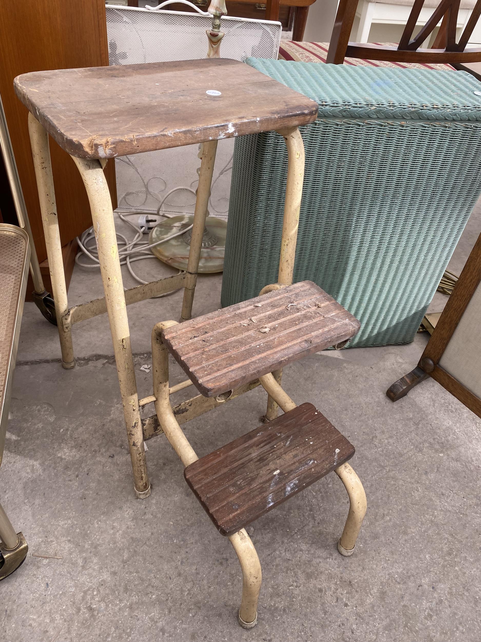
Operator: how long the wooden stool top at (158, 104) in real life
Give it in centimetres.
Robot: around 39.7 centimetres
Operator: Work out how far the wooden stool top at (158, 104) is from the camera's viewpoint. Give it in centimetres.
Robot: It's about 97.5 centimetres away.
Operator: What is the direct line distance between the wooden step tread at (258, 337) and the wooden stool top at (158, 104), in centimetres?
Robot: 35.0 centimetres or so.
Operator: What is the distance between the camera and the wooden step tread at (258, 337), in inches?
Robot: Around 39.5 inches.
